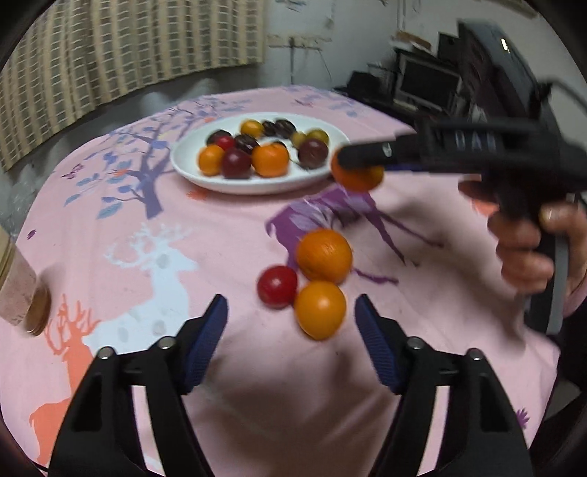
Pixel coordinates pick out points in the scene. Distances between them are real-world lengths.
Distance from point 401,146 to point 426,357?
103 millimetres
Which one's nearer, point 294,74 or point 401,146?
Point 401,146
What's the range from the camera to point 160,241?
201 millimetres
